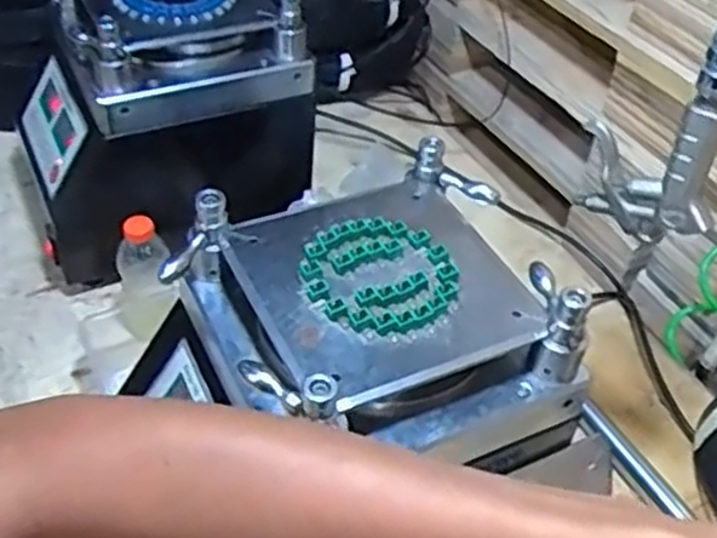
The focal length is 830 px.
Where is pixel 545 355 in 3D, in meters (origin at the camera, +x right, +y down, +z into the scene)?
(0.121, 0.056, 0.537)

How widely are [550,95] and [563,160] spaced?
130 mm

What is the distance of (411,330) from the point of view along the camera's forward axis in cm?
51.5

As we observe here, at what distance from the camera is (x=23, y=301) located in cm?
88.2

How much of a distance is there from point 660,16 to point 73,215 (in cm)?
70.5

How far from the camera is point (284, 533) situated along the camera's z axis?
0.316m

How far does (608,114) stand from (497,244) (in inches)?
8.94

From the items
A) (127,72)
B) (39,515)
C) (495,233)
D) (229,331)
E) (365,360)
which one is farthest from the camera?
(495,233)

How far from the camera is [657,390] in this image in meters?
0.854

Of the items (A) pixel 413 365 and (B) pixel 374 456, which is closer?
(B) pixel 374 456

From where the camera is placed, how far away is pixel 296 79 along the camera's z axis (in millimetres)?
836

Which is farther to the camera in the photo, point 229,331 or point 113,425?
point 229,331

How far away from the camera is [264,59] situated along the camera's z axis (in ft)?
2.680

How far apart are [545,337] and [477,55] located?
917mm

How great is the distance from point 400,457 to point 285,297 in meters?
0.223

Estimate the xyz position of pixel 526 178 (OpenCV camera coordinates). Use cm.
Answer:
(26.6, -14.3, 131.2)

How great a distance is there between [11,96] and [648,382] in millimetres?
831

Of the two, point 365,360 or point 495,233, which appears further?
point 495,233

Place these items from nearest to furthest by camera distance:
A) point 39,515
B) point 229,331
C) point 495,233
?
point 39,515 < point 229,331 < point 495,233

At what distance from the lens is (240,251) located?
56.4cm

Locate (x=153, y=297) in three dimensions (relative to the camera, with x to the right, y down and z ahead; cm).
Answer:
(-20.2, 2.8, 81.6)

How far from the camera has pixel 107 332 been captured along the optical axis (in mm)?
828

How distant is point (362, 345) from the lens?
0.503 metres
